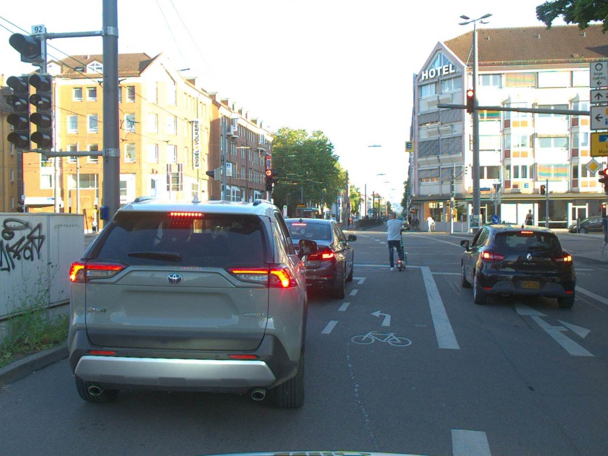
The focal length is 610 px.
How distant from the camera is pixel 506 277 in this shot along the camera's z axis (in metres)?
10.9

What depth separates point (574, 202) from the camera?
6922 cm

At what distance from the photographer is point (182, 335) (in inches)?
167

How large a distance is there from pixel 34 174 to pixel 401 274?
205 feet

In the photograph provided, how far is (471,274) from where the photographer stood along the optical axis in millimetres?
13144

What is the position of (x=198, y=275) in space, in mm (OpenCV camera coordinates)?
(-731, 310, 4214)

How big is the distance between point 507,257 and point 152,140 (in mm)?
63156

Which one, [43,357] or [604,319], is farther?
[604,319]

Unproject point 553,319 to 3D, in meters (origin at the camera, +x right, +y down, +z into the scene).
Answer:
(3.96, 1.38, 9.85)

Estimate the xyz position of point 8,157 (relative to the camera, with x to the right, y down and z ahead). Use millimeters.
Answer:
(-38091, -8593, 78194)

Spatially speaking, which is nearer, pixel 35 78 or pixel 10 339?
pixel 10 339

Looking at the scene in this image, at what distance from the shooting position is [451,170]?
205 ft

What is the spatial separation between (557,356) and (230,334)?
4603 mm

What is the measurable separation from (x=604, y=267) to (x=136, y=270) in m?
18.6

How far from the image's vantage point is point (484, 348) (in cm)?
753

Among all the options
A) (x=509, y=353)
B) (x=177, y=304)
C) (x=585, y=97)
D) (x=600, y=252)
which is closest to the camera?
(x=177, y=304)

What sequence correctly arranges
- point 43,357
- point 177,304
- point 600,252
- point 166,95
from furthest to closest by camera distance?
point 166,95 → point 600,252 → point 43,357 → point 177,304

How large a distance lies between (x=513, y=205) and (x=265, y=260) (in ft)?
212

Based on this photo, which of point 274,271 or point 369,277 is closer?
point 274,271

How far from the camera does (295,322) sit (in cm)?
445

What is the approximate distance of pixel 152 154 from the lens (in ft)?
256

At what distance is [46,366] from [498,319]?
6848mm

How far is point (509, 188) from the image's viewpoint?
2537 inches
